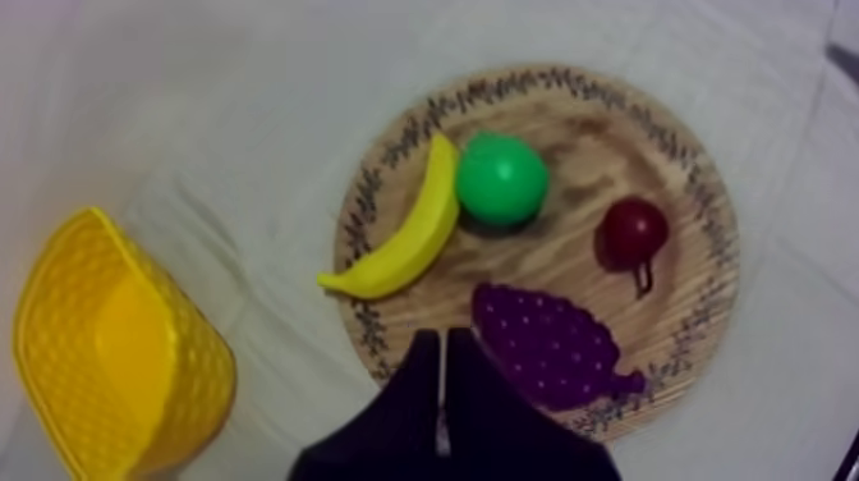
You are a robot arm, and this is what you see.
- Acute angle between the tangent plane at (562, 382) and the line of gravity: 75 deg
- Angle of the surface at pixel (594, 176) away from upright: 89 deg
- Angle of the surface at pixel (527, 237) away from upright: 90 deg
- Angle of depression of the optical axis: 69 deg
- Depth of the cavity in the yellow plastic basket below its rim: 4 inches
